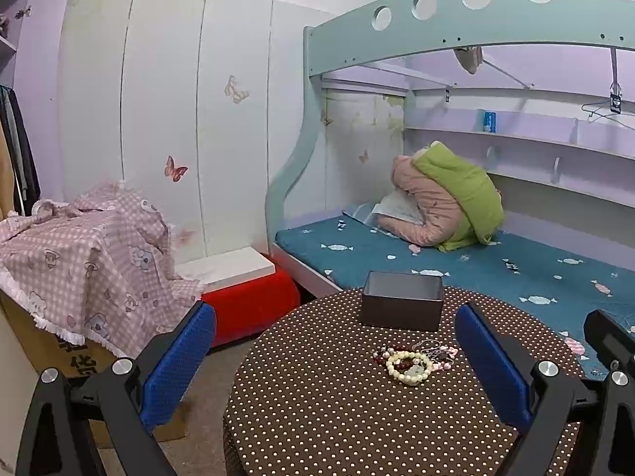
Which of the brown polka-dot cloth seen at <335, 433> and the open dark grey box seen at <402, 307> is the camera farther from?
The open dark grey box.

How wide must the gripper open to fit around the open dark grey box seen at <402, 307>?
14.2 centimetres.

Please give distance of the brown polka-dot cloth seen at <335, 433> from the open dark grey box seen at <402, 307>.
24.9 centimetres.

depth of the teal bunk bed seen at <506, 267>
127.9 centimetres.

